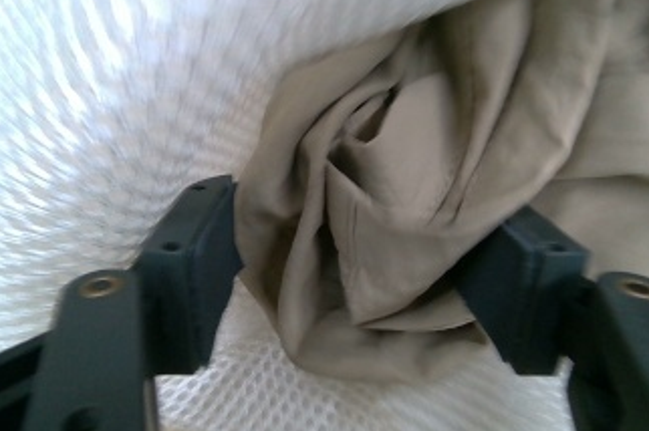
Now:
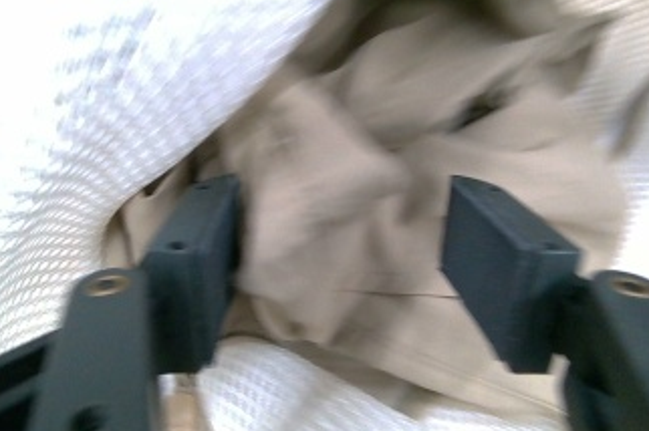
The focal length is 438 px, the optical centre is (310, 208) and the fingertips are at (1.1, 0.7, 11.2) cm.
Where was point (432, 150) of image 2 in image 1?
[638, 84]
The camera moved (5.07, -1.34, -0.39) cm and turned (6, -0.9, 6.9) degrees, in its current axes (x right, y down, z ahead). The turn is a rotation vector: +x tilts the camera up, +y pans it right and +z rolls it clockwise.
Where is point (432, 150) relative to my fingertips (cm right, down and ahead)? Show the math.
Match in image 1: (638, 84)
Lens distortion: small
Without the rotation = (638, 84) rotated by (-6, 0.9, -6.9) degrees = (625, 93)
Disparity in x = 625 - 432 = 193 px
Pixels from centre = 625 - 310 = 315 px
Depth = (focal length * move right - pixels from centre * move ahead) / disparity = (438 * 5.07 - 315 * (-0.39)) / 193 = (2220.66 - (-122.85)) / 193 = 2343.51 / 193 = 12.1 cm
Right of the camera = (x - centre x) * depth / focal length = (432 - 310) * 12.1 / 438 = 3.4 cm
Down from the camera = (y - centre y) * depth / focal length = (150 - 208) * 12.1 / 438 = -1.6 cm
Offset = (right, down, depth) - fingertips = (3.4, -1.6, 12.1) - (1.1, 0.7, 11.2) = (2.3, -2.3, 0.9) cm
Between the fingers? no
